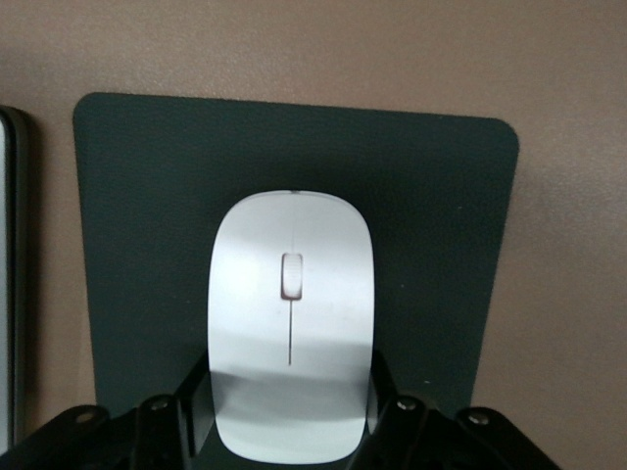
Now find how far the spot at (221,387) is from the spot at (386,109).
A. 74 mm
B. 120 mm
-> B. 120 mm
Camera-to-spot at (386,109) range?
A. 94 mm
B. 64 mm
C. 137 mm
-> C. 137 mm
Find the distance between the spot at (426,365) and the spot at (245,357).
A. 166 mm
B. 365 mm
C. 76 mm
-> C. 76 mm
